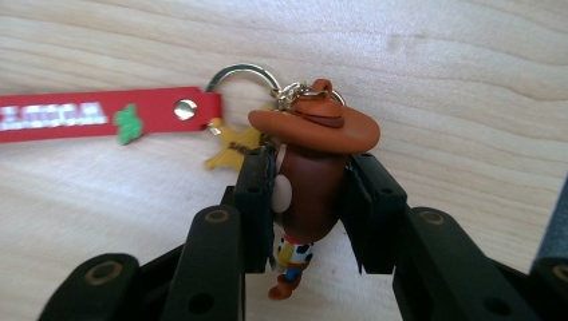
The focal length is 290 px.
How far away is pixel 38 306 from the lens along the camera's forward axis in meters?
0.11

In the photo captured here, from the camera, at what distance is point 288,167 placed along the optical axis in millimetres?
86

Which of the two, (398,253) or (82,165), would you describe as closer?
(398,253)

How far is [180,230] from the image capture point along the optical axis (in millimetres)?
113

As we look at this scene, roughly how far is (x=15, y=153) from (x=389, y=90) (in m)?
0.14

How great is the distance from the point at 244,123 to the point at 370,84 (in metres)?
0.05

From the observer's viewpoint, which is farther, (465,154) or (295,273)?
(465,154)

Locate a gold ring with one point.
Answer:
(243,74)

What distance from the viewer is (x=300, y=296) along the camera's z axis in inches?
4.66

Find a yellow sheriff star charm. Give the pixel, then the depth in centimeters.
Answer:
[231, 149], 10.4 centimeters

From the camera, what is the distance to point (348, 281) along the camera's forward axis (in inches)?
4.67

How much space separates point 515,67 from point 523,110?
0.02 metres

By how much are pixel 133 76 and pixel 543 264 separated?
0.424 feet

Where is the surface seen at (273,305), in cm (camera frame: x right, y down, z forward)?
(-0.4, 5.9, 11.8)

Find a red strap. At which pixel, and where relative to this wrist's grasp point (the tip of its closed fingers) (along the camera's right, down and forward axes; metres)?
[101, 117], offset (-0.071, -0.021, -0.013)

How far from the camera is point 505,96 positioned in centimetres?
11.4

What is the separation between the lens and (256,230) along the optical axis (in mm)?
77

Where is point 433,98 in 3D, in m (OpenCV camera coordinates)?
(0.058, -0.024, 0.112)

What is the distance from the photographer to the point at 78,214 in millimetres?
110

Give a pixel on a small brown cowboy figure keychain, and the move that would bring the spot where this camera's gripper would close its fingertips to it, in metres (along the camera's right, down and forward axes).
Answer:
(308, 175), offset (-0.001, -0.002, -0.027)
